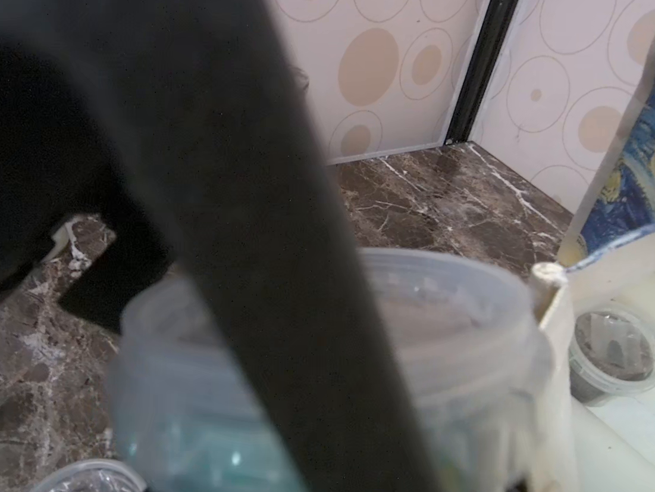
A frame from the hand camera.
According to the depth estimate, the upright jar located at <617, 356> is 12.1 inches from the camera.
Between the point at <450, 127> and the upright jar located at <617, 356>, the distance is 20.6 inches.
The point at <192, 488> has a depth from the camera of 2.5 inches.
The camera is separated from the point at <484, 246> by 19.1 inches.
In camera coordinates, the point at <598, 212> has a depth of 11.0 inches.
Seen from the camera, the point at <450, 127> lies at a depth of 29.4 inches.
